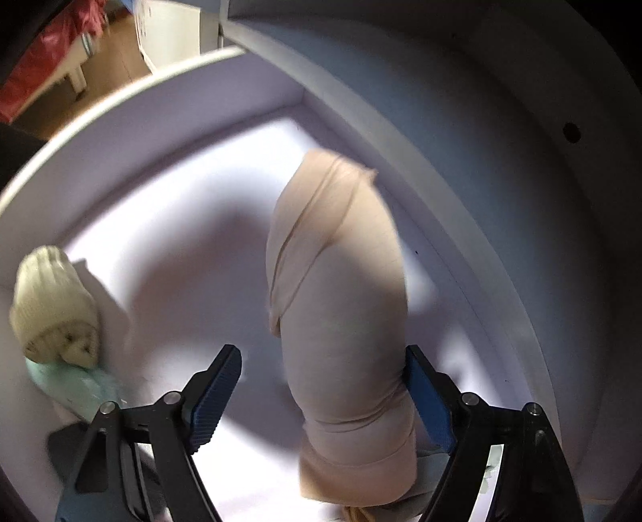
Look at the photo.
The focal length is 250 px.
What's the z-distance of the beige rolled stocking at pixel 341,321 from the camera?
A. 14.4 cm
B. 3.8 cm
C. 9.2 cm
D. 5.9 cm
C
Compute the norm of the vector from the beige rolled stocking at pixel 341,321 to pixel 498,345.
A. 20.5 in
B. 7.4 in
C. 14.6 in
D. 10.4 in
B
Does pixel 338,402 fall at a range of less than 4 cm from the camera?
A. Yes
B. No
B
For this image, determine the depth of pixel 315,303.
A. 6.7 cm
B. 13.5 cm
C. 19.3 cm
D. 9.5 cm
D
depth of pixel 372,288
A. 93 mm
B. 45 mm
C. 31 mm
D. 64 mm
A
